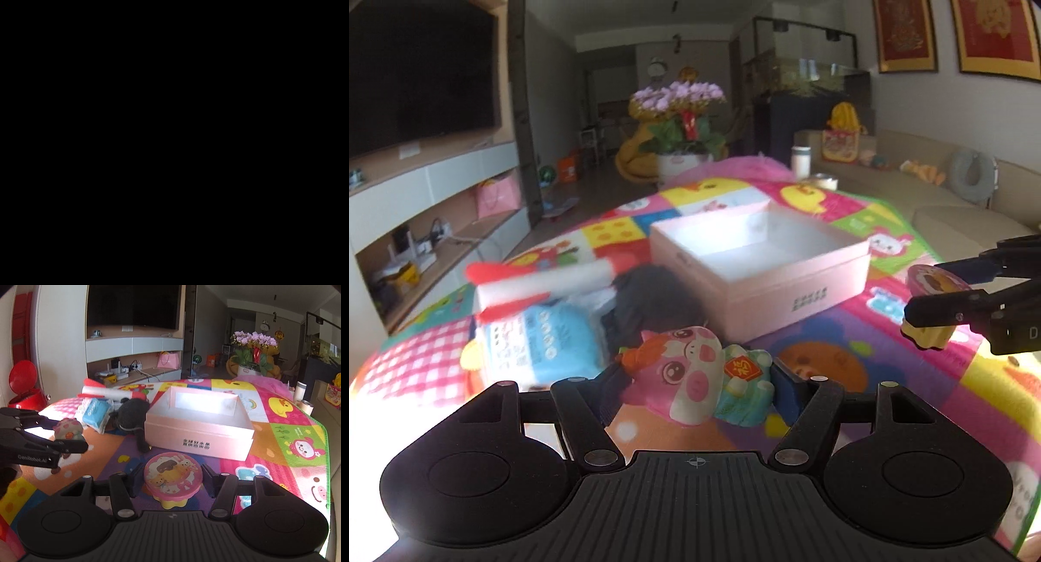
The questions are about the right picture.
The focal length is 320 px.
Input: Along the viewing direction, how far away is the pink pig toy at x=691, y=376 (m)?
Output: ~0.12 metres.
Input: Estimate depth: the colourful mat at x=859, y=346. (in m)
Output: ~0.28 metres.
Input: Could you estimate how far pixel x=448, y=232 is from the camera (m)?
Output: ~1.56 metres.
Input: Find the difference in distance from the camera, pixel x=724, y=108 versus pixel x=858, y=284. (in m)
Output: ~4.43 metres.
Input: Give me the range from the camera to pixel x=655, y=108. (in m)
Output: ~1.21 metres.
